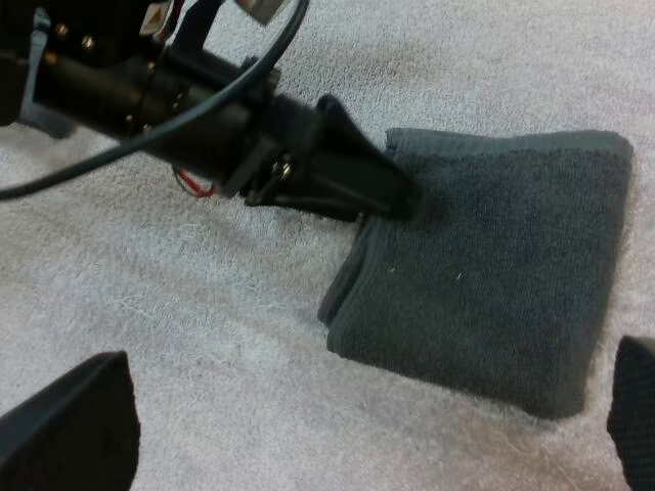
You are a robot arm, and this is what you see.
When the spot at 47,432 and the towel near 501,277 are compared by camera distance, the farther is the towel near 501,277.
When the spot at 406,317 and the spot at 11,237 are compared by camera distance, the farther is the spot at 11,237.
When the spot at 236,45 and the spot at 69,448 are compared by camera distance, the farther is the spot at 236,45.
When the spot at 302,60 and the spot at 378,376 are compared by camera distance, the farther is the spot at 302,60.
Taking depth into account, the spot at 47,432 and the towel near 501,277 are 30 cm apart.
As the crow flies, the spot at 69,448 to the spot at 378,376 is 29 cm.
